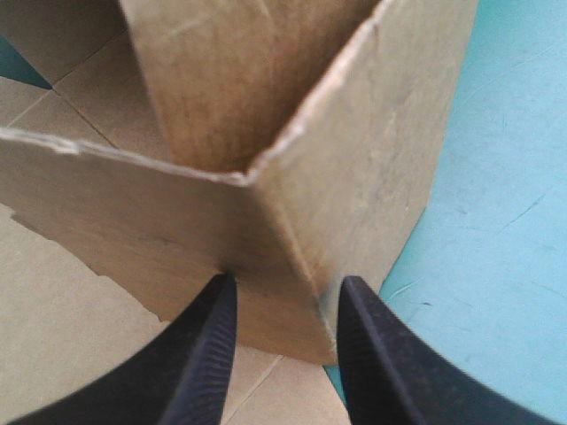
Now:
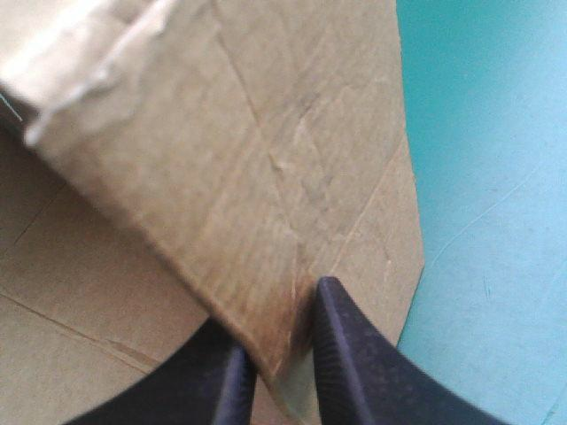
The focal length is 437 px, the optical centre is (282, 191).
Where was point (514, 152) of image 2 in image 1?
[537, 13]
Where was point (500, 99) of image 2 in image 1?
out of view
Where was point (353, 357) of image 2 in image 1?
on the gripper
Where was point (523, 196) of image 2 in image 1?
[537, 49]
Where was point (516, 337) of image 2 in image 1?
[510, 150]
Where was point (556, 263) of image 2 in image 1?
[552, 101]
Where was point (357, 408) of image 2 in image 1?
on the gripper
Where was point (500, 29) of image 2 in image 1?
out of view
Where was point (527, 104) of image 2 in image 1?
out of view
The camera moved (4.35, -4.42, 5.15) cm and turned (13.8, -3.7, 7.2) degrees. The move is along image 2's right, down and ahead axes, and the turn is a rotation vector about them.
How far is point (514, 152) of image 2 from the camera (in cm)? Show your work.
Same point in image 1: (537, 13)
Lens distortion: small
Corrected for the turn = (537, 13) rotated by (-13.8, 3.7, -7.2) degrees = (538, 92)
Parallax in y = 92 - 152 = -60 px
Pixels from centre = 92 - 191 = -99 px
Depth = (focal length × move down - pixels from centre × move ahead) / parallax = (437 × (-4.42) - (-99) × 5.15) / (-60) = (-1931.54 - (-509.85)) / (-60) = -1421.69 / (-60) = 23.7 cm
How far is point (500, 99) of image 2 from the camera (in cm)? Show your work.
Same point in image 1: out of view, so can't triangulate
Estimated depth ≈ 26.8 cm
